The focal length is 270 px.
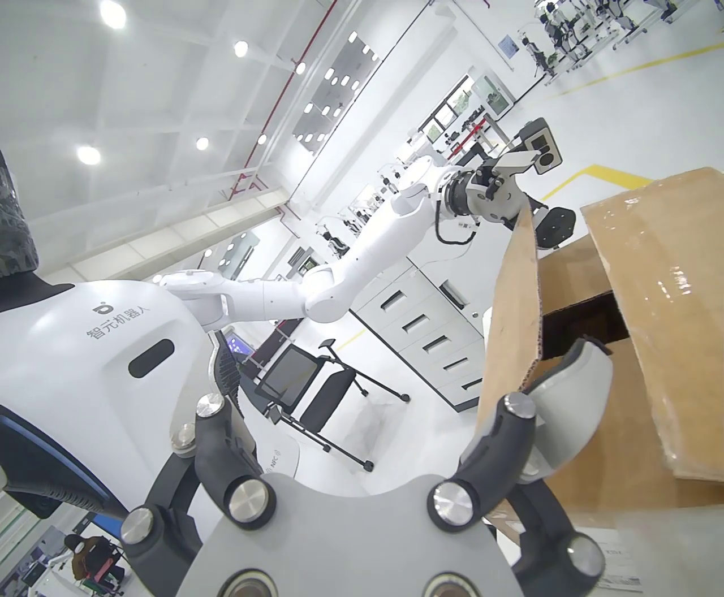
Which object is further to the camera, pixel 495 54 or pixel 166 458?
pixel 495 54

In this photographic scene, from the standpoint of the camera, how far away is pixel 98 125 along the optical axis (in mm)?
2812

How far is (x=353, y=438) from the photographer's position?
1719 mm

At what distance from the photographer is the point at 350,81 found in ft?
13.91

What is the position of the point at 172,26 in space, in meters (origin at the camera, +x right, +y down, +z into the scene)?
(-1.987, -3.053, 2.572)

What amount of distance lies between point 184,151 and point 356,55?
306.3 cm

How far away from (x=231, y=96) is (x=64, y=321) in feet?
16.23

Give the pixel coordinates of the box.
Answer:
[577, 322]

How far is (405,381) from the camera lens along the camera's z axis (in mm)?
1748

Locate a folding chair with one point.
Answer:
(318,389)

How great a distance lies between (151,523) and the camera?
2.56 inches

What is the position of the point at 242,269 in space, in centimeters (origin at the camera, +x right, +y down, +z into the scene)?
(-230.4, -74.3, 543.6)

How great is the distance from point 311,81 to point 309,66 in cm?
20.6

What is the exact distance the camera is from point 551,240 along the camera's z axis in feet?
1.12

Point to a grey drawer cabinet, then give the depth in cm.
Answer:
(430, 333), 102.3 cm

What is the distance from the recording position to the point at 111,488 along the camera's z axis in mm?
289

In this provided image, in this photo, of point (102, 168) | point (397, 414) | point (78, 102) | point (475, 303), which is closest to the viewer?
point (475, 303)

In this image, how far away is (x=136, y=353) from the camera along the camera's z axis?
322 millimetres

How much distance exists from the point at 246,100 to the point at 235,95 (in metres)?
0.17

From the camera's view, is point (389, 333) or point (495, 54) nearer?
point (389, 333)
